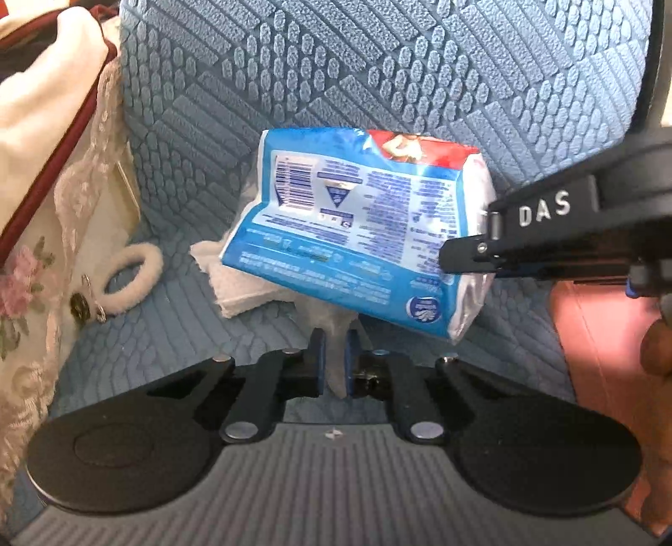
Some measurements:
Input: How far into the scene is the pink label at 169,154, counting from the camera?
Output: I don't see any pink label in this image.
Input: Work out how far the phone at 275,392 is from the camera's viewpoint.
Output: There isn't a phone in this view.
Input: is there a blue textured chair seat here
(Y/N)
Output: Y
